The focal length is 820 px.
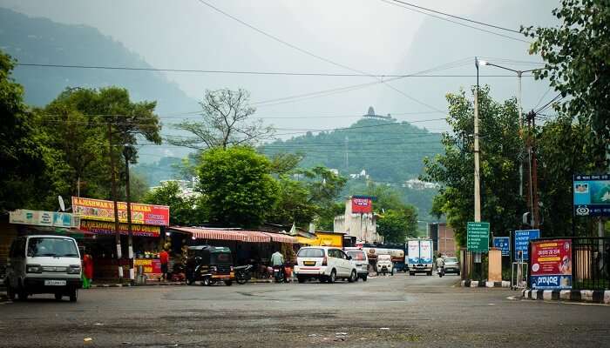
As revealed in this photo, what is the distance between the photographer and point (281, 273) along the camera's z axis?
152 ft

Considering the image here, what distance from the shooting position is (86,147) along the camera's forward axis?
60.4 m

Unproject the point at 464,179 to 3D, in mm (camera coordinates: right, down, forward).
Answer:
(9873, 350, 50656)

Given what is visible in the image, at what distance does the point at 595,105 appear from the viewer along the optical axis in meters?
19.0

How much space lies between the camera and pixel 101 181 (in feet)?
209

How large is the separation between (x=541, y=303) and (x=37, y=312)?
1307 centimetres

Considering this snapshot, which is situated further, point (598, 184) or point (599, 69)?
point (598, 184)

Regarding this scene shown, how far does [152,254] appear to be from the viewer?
1791 inches

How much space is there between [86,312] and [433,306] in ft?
26.7

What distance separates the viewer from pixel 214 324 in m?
14.0

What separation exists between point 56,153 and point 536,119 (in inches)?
1256

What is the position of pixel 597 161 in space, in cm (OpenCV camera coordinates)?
(780, -34, 2188)

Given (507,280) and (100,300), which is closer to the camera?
(100,300)

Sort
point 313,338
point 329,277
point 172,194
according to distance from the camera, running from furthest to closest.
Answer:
point 172,194, point 329,277, point 313,338

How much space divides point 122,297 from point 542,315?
13734 millimetres

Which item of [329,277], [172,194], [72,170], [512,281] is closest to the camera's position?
[512,281]

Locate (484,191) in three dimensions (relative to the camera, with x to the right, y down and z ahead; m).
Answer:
(11.30, 1.12, 51.50)

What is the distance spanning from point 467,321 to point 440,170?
3693 cm

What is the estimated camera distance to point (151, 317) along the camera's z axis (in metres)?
15.5

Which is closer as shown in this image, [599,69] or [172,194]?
[599,69]

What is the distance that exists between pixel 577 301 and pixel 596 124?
6766mm

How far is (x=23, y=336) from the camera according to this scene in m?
11.7

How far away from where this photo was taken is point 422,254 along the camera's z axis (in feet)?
257
